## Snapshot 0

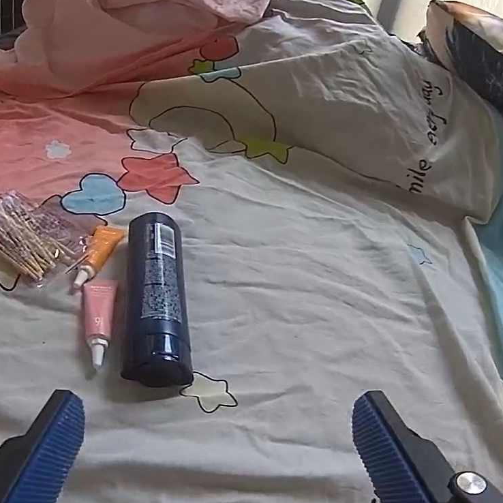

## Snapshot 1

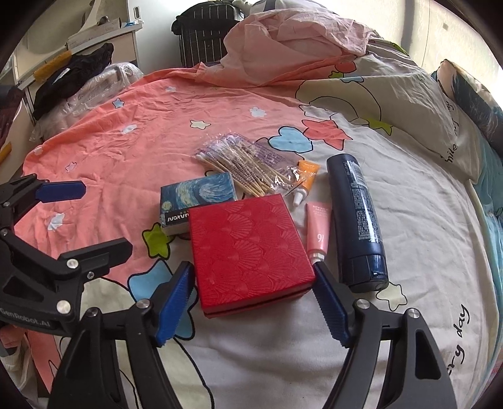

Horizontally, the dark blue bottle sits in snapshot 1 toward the right.
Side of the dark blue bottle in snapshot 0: left.
